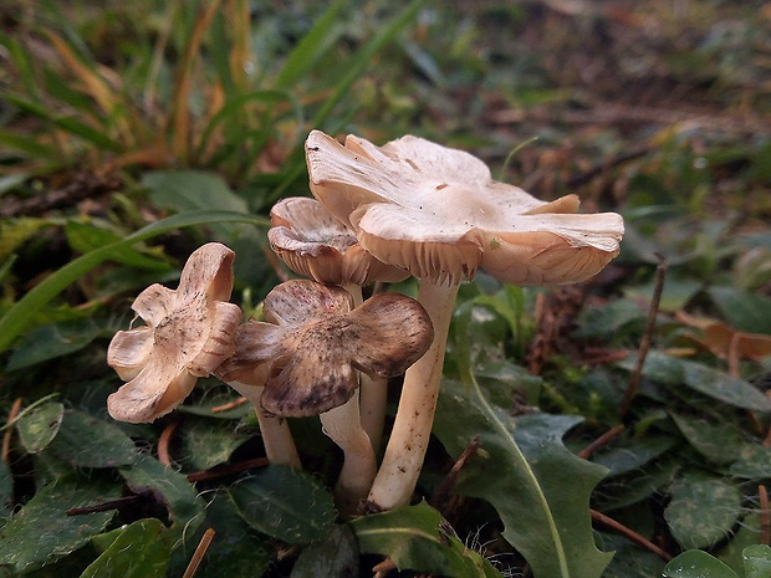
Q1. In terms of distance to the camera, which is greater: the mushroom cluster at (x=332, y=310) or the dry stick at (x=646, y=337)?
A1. The dry stick

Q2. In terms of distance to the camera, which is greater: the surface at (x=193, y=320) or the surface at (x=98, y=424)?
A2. The surface at (x=98, y=424)

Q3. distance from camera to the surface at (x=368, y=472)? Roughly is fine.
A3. 139 mm

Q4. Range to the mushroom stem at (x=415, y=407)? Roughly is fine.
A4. 134 mm

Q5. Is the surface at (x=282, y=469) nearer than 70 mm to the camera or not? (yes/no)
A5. No

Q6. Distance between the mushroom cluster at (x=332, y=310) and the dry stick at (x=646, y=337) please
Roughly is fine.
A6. 69 mm

